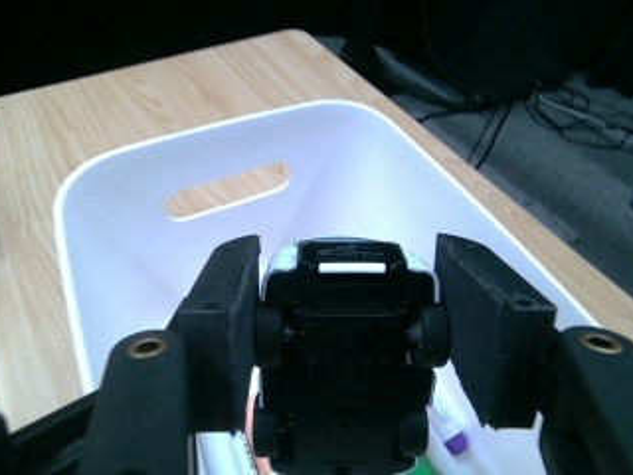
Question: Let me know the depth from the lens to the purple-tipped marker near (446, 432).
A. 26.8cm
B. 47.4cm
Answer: A.

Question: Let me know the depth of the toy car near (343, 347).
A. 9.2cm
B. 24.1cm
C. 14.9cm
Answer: A.

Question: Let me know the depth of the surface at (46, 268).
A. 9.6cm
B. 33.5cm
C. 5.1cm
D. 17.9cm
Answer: B.

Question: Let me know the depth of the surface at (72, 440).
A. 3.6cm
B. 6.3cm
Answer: B.

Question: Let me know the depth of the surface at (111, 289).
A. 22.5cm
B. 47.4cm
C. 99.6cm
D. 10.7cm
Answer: A.

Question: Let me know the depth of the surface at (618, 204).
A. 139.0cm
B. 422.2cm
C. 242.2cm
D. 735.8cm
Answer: A.

